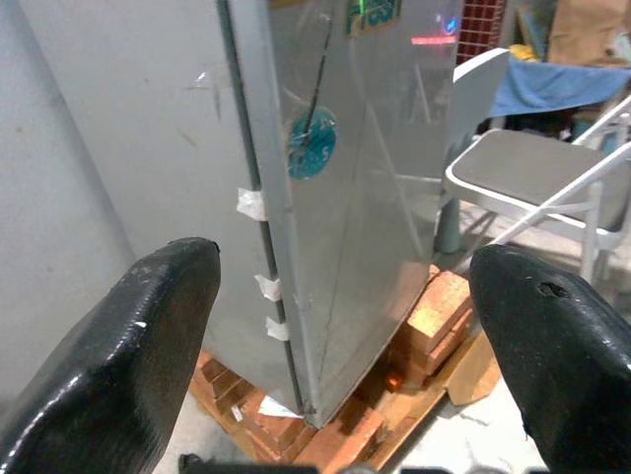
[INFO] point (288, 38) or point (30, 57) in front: Point (288, 38).
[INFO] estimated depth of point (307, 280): 46.1 centimetres.
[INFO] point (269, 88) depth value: 32.5 centimetres.
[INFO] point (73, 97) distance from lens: 55.4 centimetres.
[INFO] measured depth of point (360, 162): 46.8 centimetres.
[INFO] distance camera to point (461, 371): 87.0 centimetres.
